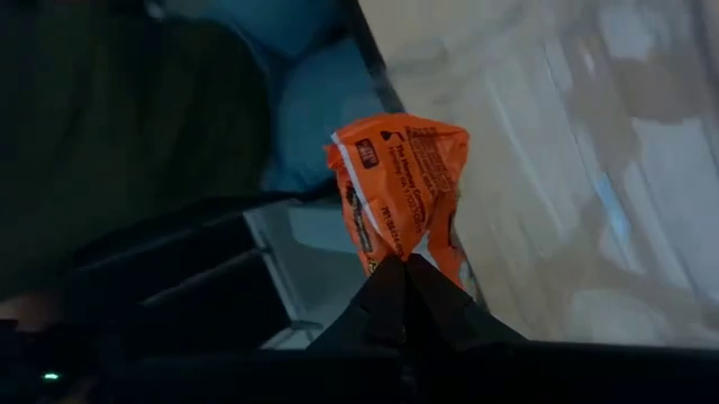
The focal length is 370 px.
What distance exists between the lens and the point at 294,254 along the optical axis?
213.5 cm

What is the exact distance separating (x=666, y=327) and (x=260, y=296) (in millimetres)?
2167

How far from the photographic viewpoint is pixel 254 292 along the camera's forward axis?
217.5cm

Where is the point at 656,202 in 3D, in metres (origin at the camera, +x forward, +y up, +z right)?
(0.226, 0.001, 0.184)

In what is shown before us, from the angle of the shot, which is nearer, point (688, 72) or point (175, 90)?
point (688, 72)

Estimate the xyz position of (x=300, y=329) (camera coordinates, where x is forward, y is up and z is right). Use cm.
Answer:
(228.3, -78.7, -38.9)

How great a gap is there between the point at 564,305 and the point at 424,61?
8.87 inches

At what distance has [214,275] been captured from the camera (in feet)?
6.74

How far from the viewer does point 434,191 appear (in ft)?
0.35

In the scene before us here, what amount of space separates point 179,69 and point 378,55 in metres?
0.37

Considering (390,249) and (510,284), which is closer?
(390,249)

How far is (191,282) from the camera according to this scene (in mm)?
1966

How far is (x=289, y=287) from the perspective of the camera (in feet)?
7.52

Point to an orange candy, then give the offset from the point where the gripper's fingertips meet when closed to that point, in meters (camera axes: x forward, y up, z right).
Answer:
(400,196), offset (-0.007, 0.020, 0.000)

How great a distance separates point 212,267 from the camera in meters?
2.06

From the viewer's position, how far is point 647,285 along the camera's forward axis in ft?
0.80

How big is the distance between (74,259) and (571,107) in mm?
584
